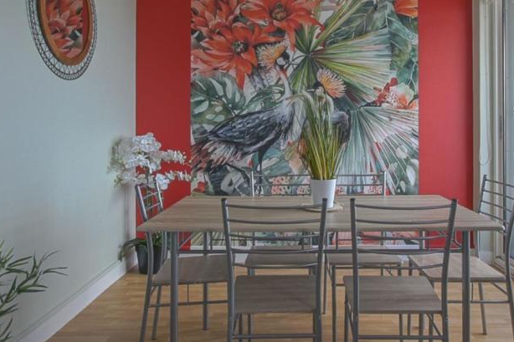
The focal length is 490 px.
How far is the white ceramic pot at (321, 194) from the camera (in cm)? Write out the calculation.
Edges: (329, 179), (329, 210)
Actual size ≈ 15.9 cm
Size in pixels = 210 - 179 = 31 px
Depth = focal length * actual size / size in pixels = 490 * 15.9 / 31 = 251.3 cm
